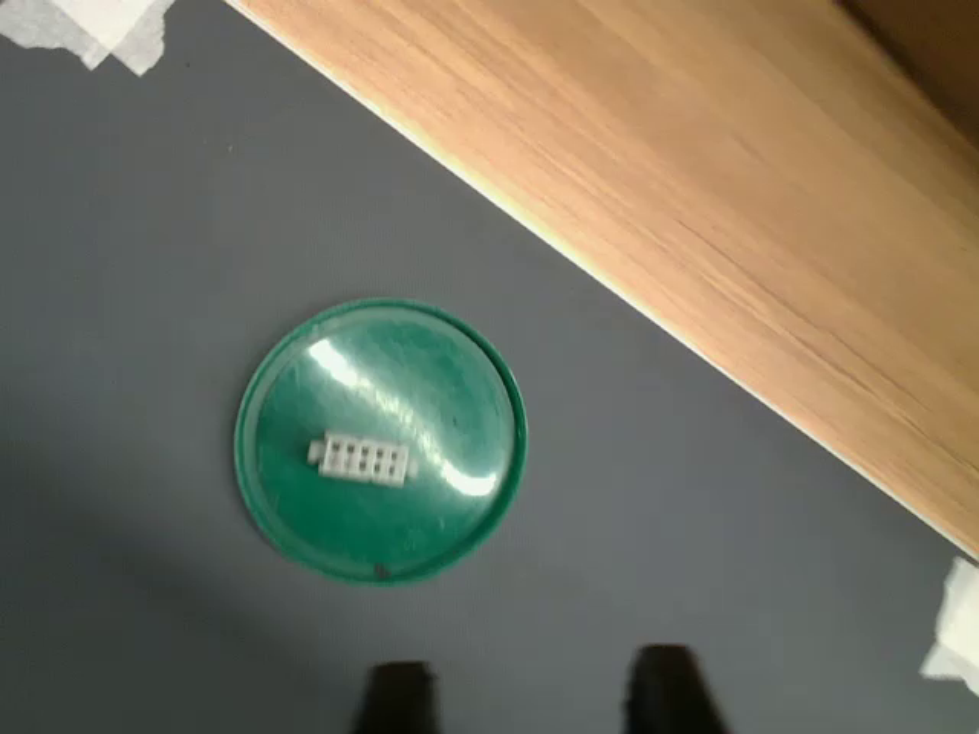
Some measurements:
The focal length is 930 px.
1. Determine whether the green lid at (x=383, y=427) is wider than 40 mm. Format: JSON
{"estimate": true}
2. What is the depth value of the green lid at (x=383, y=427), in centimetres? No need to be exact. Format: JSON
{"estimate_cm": 29}
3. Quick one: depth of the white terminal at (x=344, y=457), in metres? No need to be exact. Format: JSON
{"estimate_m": 0.28}
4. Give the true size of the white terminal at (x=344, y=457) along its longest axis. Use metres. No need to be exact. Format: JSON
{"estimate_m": 0.03}
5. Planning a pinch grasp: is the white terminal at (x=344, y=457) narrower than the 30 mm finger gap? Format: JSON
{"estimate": true}
